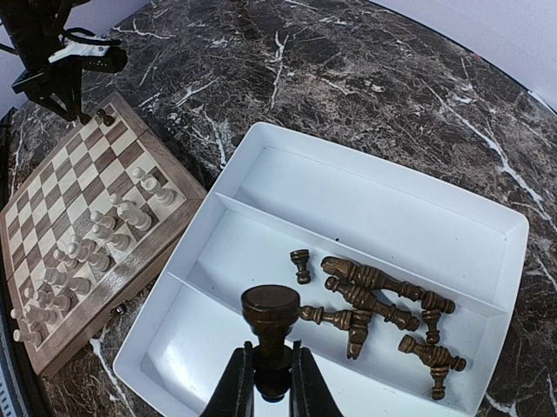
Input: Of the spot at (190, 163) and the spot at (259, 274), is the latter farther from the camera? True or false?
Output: False.
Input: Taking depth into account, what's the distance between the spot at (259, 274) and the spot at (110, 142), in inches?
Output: Straight-line distance, the spot at (259, 274) to the spot at (110, 142): 9.9 in.
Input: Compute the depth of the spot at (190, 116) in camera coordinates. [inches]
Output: From where the picture was taken, the spot at (190, 116) is about 14.0 in away.
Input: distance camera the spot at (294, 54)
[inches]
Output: Relative to the camera, the spot at (294, 54) sits at a depth of 14.4 in.
